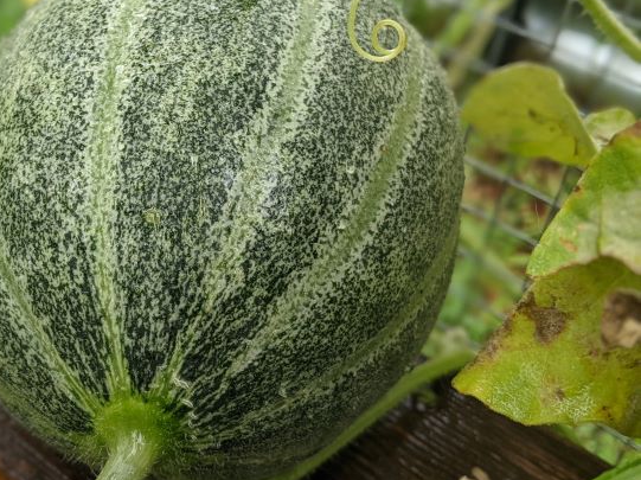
which nearer the yellowing leaf at (529,114) or the green leaf at (598,212) - The green leaf
depth of the striped melon at (198,205) - 16 inches
